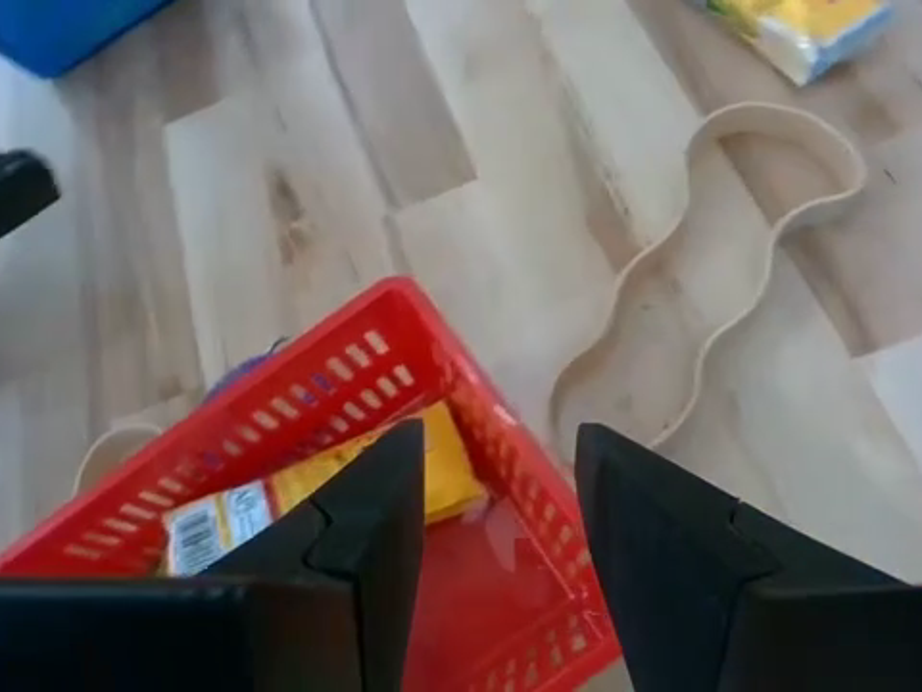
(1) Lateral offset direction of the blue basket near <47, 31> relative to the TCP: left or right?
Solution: left
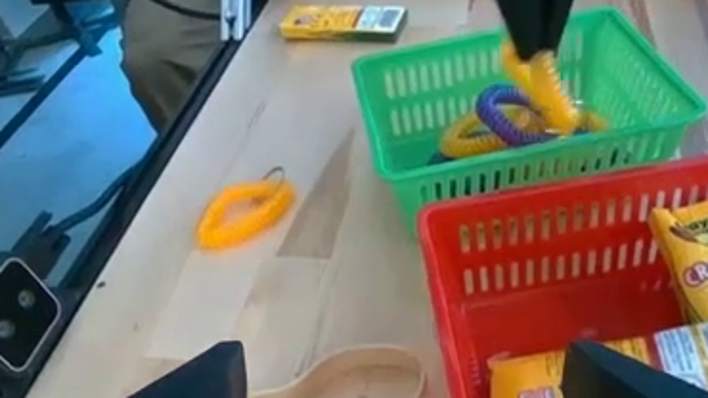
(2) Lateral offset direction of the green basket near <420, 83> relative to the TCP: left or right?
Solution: right
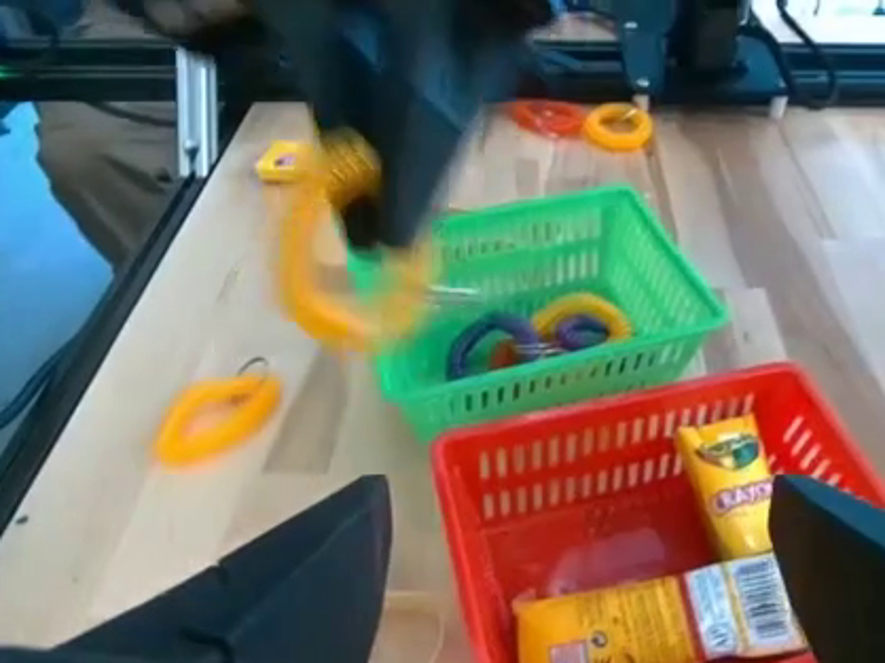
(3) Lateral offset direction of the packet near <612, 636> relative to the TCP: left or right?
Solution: right
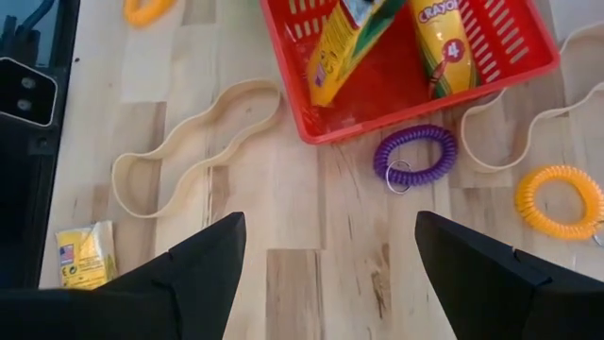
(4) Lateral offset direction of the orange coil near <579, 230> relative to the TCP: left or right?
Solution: right
